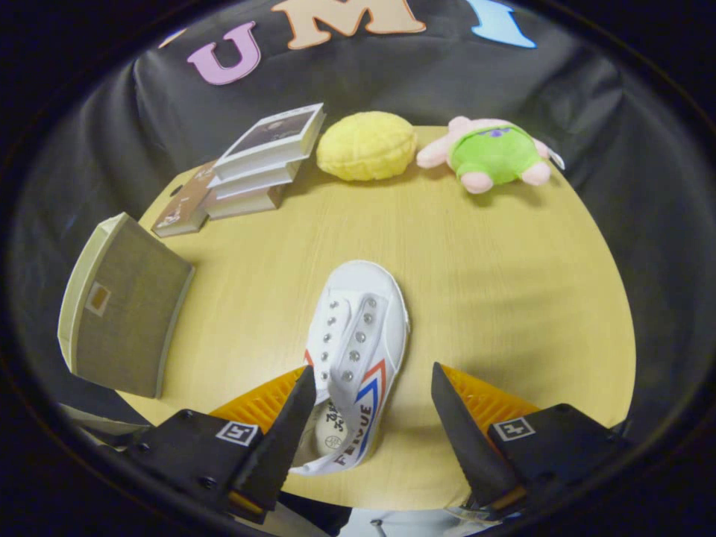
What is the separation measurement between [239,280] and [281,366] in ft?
0.52

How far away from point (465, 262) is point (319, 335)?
188 millimetres

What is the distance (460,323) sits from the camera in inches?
9.17

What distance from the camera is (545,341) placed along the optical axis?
195 mm

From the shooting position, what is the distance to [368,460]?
16.9cm

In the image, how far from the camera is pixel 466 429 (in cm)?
7.2

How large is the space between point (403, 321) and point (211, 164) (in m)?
0.70

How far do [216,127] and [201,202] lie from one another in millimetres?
548

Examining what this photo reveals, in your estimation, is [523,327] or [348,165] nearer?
[523,327]

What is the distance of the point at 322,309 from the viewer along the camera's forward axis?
219 millimetres

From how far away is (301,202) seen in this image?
1.281 ft

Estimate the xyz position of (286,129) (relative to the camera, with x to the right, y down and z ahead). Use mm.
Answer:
(-135, -289, 363)

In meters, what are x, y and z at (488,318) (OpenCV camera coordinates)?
(0.137, 0.060, 0.228)

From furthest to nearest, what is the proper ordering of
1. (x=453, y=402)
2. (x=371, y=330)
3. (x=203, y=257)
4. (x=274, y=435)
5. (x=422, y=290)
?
(x=203, y=257), (x=422, y=290), (x=371, y=330), (x=453, y=402), (x=274, y=435)

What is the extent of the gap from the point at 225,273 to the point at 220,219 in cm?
15.8

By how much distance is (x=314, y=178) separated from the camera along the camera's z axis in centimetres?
42.1

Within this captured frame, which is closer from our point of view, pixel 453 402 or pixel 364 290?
pixel 453 402

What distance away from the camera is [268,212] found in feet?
1.30

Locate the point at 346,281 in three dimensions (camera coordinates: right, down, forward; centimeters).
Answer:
(-1.1, 1.4, 22.7)

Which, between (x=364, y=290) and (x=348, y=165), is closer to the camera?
(x=364, y=290)

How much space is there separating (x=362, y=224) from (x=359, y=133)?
0.17 metres

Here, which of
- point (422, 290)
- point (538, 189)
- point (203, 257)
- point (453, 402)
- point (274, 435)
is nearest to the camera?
point (274, 435)

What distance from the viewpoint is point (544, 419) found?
54 mm
